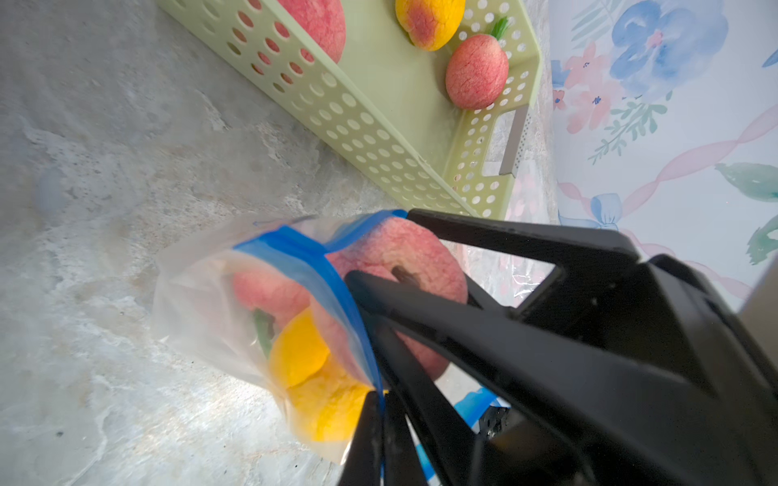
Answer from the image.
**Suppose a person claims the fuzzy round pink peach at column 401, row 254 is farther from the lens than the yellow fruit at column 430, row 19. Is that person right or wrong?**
Wrong

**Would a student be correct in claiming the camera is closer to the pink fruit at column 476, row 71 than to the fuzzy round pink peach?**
No

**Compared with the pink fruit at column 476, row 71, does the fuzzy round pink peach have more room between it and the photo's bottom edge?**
No

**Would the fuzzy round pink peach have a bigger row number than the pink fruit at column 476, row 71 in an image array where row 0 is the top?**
Yes

